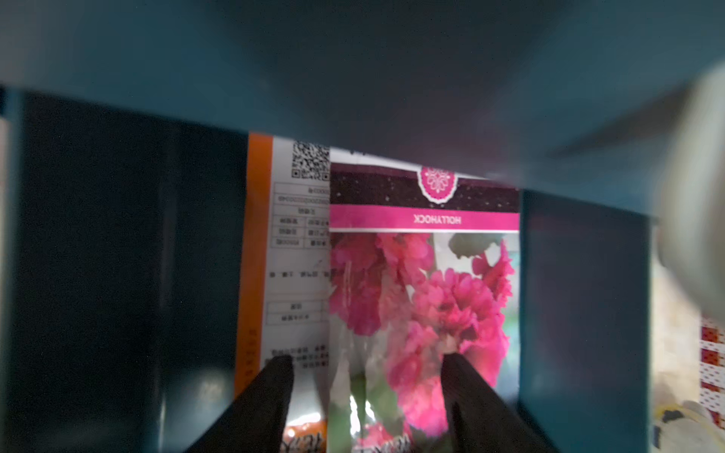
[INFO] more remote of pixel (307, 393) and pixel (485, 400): Pixel (307, 393).
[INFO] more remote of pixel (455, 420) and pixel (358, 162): Pixel (358, 162).
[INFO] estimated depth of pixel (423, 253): 12.6 cm.
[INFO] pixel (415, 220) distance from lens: 12.7 cm.
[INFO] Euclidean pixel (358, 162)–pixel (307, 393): 10.1 cm.
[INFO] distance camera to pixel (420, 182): 12.9 cm.
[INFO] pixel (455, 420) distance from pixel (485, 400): 2.2 cm.
